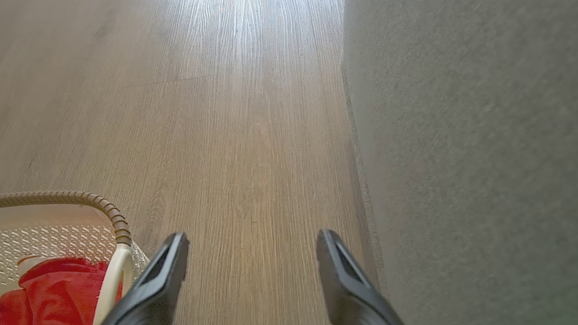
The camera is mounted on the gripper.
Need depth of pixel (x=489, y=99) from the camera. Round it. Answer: 0.13 metres.
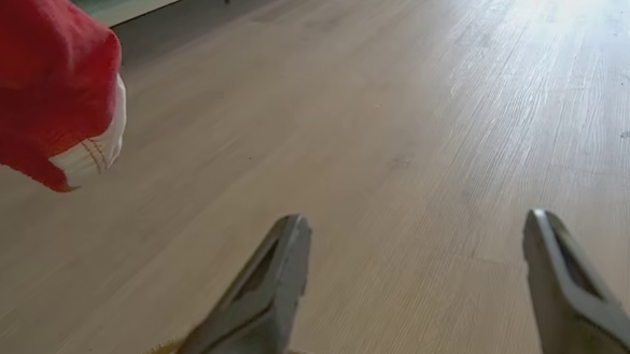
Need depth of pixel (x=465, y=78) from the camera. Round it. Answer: 1.29 metres.
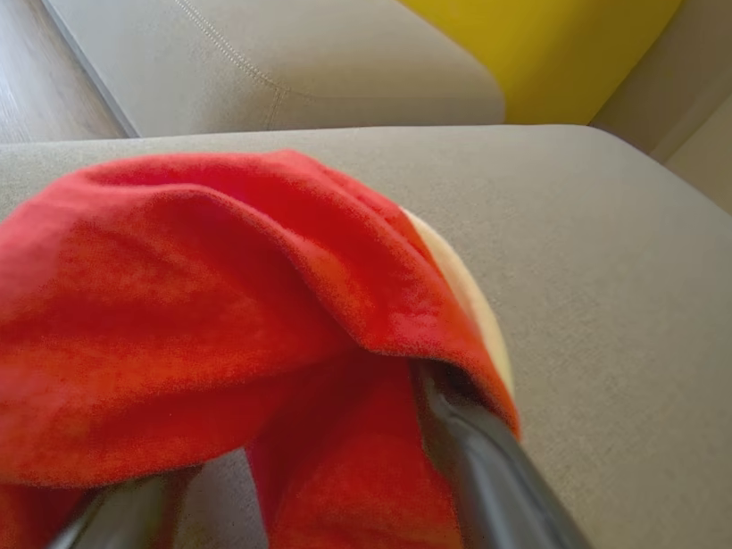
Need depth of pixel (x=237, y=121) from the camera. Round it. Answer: 0.49 metres.
